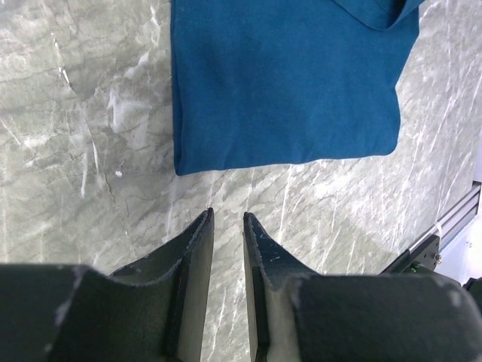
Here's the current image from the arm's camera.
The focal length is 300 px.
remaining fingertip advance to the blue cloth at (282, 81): 101 millimetres
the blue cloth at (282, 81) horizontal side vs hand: right
